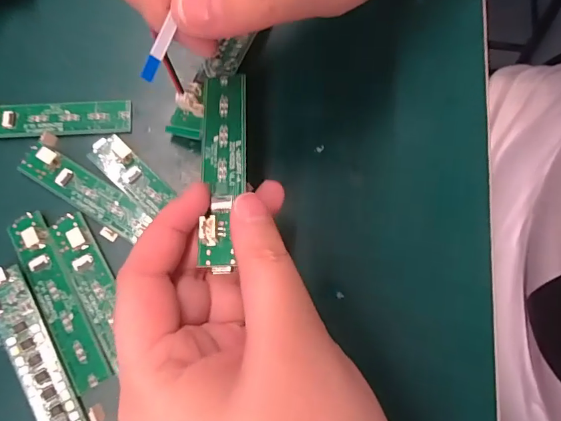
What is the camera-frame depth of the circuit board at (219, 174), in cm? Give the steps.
Edge pixels: (227, 76), (220, 273)
Physical size across the view ≈ 7.6 cm
Apparent size = √((227 − 220)² + (273 − 76)²) = 197 px
Focal length ≈ 420 px
Depth = focal length × physical size / apparent size = 420 × 7.6 / 197 = 16.2 cm
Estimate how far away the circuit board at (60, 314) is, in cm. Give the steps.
Edge pixels: (19, 217), (94, 387)
Physical size across the view ≈ 8.3 cm
Apparent size = √((94 − 19)² + (387 − 217)²) = 186 px
Depth = focal length × physical size / apparent size = 420 × 8.3 / 186 = 18.7 cm
